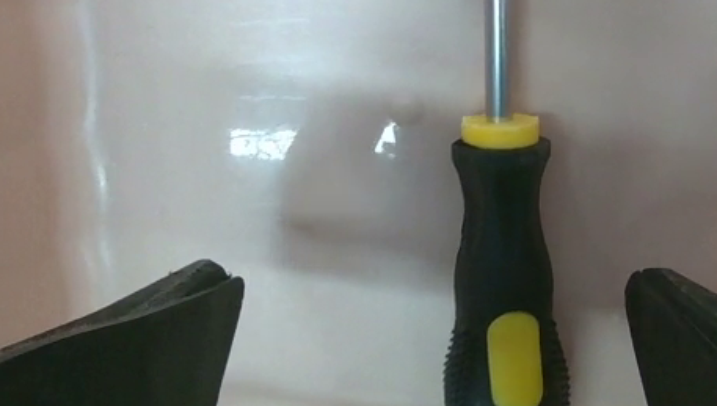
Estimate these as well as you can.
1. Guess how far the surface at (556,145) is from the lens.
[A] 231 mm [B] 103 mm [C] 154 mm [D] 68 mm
[C] 154 mm
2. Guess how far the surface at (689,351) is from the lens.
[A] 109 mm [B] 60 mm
[A] 109 mm
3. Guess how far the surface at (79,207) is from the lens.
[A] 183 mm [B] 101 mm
[A] 183 mm
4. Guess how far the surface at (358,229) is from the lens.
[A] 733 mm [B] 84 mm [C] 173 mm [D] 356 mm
[C] 173 mm
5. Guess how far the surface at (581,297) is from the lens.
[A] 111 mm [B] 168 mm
[B] 168 mm
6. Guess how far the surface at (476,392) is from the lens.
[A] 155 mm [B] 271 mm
[A] 155 mm
